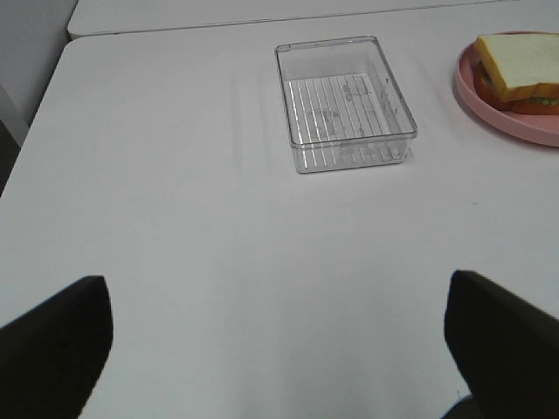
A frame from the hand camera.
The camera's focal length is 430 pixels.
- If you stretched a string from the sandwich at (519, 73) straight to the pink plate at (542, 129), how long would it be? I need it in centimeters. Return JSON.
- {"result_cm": 8.0}
